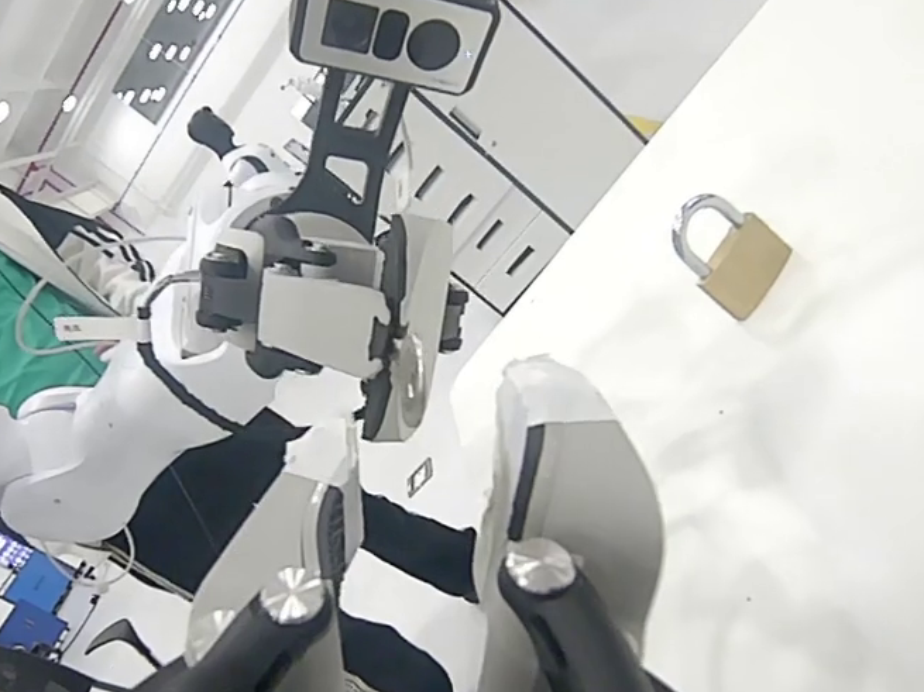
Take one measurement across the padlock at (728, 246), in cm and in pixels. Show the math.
Actual span: about 4.4 cm
Edges: (699, 281), (755, 215)
Apparent span = sqrt((755 - 699)^2 + (281 - 215)^2) = 87 px
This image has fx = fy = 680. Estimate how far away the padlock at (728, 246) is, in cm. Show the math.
Distance = focal length * actual span / apparent span = 680 * 4.4 / 87 = 34.4 cm
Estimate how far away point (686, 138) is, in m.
0.508
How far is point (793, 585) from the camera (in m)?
0.245
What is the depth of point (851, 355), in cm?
27.7
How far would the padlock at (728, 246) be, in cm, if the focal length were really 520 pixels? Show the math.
Distance = focal length * actual span / apparent span = 520 * 4.4 / 87 = 26.3 cm
